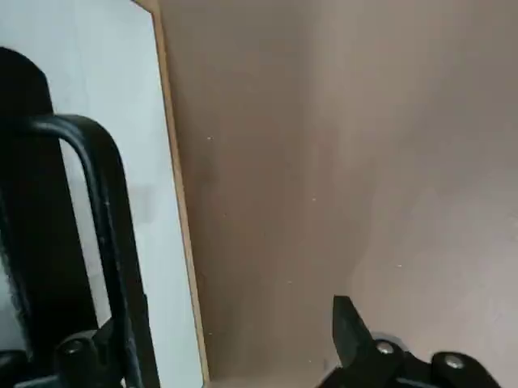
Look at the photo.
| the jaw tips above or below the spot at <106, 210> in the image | below |
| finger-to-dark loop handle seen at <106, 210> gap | 0.089m |
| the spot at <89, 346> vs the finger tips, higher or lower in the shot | lower |
